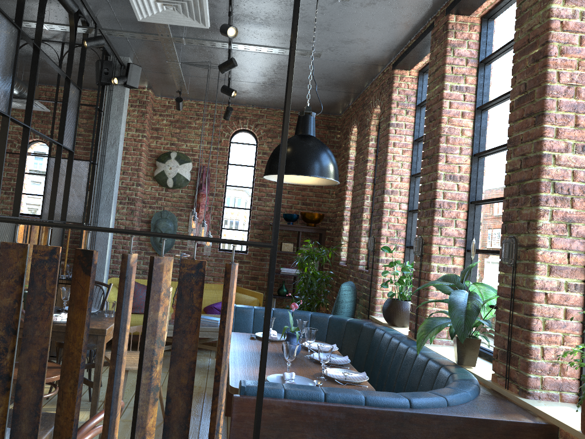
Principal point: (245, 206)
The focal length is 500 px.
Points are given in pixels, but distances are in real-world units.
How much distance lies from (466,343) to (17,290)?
8.41 ft

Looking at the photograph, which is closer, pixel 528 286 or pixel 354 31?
pixel 528 286

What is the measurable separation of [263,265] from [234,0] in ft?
12.9

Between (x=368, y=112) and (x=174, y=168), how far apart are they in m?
2.75

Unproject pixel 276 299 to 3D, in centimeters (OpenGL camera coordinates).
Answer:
(44, -130, -704)

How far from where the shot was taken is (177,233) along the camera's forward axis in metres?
7.05

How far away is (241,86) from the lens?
633 centimetres

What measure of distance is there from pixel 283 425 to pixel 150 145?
5554mm

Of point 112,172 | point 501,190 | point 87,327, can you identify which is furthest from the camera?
point 112,172

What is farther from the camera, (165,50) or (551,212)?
(165,50)

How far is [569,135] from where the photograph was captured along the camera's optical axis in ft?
7.88

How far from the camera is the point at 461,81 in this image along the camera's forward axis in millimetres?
3657

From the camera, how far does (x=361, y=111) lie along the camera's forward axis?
19.7 ft

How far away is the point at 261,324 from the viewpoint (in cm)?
446

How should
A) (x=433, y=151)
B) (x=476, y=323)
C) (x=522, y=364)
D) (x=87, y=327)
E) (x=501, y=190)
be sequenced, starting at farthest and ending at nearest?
(x=433, y=151), (x=501, y=190), (x=476, y=323), (x=522, y=364), (x=87, y=327)

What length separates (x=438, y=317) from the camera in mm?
2946

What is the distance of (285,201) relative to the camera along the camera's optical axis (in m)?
7.13

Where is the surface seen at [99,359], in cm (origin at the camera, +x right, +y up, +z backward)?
(-99, -104, -343)

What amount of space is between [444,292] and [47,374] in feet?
8.37

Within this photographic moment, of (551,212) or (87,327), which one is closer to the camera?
(87,327)

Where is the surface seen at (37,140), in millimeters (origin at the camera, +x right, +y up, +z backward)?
(-2945, 931, -7146)

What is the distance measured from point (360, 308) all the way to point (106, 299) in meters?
2.55

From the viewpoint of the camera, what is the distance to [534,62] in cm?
253
